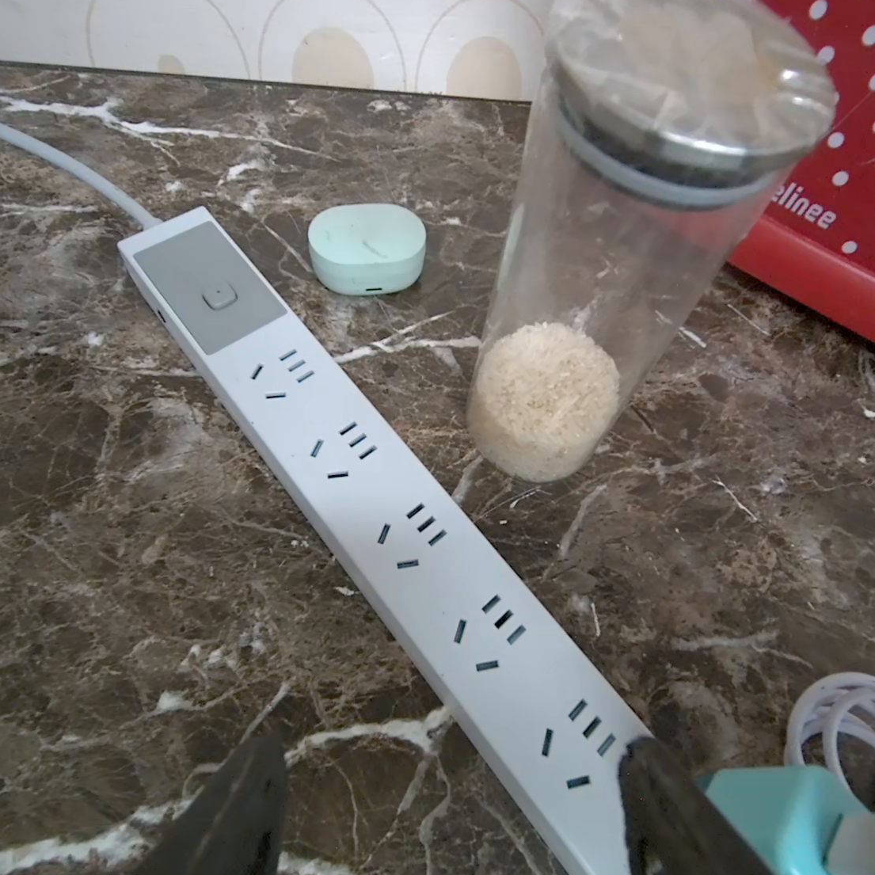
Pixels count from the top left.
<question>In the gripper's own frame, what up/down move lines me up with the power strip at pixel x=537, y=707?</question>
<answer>Down 5.7 cm.</answer>
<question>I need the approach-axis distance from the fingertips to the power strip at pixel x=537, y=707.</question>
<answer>Approximately 5.9 cm.</answer>
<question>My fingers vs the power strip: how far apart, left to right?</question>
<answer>Right 2.9 cm.</answer>
